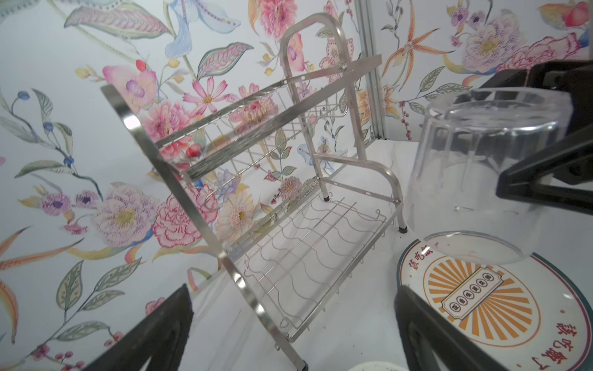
Estimate the distance between the fingertips and the glossy glazed plate located at x=481, y=298. 0.354 meters.
